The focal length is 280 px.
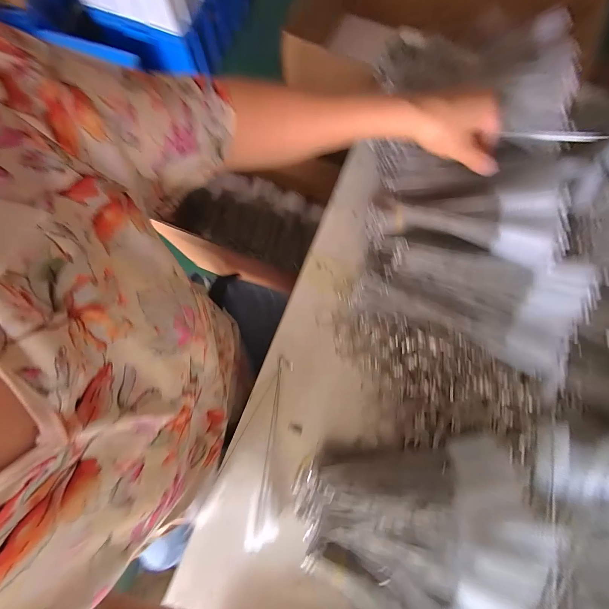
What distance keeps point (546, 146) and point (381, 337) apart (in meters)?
0.31

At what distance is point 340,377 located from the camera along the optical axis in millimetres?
364

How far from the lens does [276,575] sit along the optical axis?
318 mm

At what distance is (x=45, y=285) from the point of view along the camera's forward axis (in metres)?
0.16

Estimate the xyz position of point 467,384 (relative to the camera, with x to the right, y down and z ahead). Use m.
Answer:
(0.182, 0.090, 0.316)

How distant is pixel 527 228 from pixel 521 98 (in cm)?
18.5

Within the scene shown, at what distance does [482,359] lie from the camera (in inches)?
12.44

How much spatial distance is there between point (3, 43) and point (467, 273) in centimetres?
40.0

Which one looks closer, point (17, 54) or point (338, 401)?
point (17, 54)

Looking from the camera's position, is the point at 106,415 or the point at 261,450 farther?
the point at 261,450

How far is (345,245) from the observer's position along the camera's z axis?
0.39m

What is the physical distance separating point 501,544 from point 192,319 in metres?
0.33

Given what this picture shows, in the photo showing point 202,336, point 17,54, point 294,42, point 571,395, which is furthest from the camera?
point 294,42

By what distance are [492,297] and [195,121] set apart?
1.177 ft

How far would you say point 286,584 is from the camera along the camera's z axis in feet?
1.03

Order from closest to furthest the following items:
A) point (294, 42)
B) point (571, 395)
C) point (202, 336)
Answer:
point (202, 336), point (571, 395), point (294, 42)

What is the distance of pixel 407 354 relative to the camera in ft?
1.12

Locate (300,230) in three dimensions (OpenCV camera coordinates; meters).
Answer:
(-0.011, -0.236, 0.906)

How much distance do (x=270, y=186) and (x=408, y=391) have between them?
29.02 inches

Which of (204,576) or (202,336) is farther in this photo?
(204,576)

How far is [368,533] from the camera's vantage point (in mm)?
284

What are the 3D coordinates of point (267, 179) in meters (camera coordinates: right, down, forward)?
(-0.111, -0.369, 0.836)

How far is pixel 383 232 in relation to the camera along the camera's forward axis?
0.36 metres
